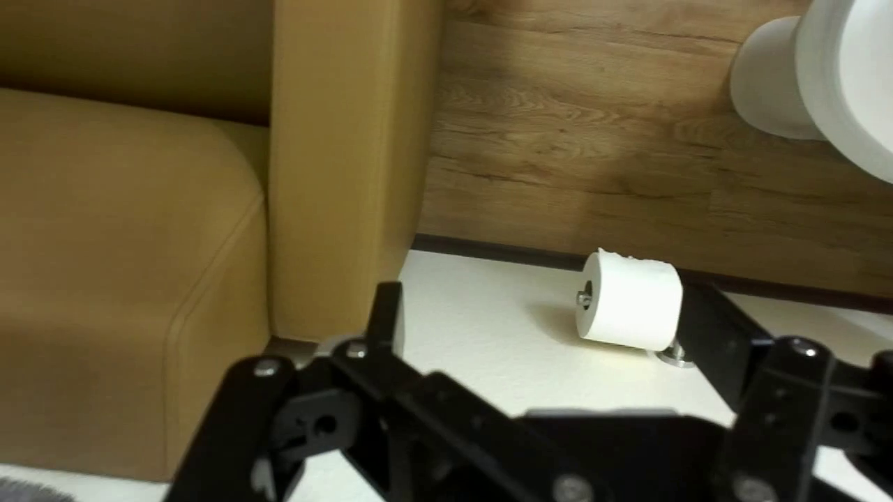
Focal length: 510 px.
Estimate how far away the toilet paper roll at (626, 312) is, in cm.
67.4
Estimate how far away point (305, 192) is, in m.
0.46
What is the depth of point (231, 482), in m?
0.08
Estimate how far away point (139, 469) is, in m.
0.36
